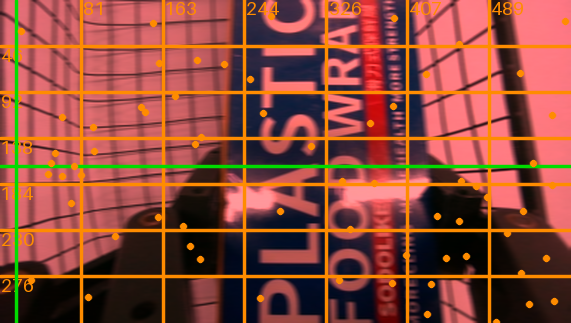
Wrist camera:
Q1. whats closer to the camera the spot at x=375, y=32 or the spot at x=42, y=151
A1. spot at x=375, y=32

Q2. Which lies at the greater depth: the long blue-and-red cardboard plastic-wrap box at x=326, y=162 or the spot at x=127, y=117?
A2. spot at x=127, y=117

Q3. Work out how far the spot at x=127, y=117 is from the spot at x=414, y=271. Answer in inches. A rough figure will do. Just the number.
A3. 6

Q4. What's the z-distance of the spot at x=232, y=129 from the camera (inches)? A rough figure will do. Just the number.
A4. 3

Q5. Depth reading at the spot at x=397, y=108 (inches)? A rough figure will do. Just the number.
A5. 3

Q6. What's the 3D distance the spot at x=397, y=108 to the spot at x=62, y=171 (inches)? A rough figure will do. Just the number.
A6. 6

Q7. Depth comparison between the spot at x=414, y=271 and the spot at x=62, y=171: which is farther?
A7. spot at x=62, y=171

